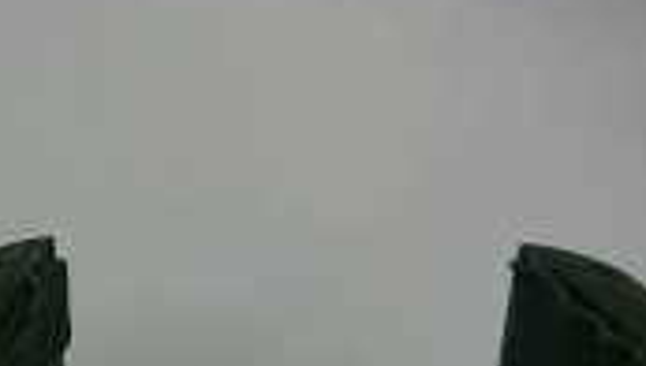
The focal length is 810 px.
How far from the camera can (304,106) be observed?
26.8 centimetres

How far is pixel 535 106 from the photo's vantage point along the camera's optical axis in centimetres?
29.0

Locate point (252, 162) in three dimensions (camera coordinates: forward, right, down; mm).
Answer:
(246, -22, -6)

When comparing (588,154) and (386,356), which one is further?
(588,154)

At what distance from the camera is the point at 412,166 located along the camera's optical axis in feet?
0.85

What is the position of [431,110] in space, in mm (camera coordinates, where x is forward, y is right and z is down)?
(278, 34, -23)

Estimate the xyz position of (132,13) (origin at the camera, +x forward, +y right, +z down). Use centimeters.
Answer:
(28.5, -6.7, -5.9)

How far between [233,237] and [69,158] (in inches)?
2.15

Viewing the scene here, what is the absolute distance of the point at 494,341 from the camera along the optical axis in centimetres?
21.8

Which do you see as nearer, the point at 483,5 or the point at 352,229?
the point at 352,229

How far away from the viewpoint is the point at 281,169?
9.69 inches

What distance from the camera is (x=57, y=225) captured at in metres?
0.21

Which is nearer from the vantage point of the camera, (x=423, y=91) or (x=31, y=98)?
(x=31, y=98)

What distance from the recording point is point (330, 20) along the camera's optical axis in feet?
0.99

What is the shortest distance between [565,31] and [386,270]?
0.470ft

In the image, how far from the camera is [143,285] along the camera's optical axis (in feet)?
0.68

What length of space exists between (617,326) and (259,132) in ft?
0.59

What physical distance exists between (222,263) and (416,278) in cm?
5.4

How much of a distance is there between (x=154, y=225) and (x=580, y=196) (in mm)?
132

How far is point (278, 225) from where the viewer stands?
0.756 ft

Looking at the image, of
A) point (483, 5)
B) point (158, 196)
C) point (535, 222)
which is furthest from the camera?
point (483, 5)

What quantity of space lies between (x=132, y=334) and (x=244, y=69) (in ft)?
0.36

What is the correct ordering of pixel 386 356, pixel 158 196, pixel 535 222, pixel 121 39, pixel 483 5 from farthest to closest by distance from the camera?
pixel 483 5, pixel 121 39, pixel 535 222, pixel 158 196, pixel 386 356
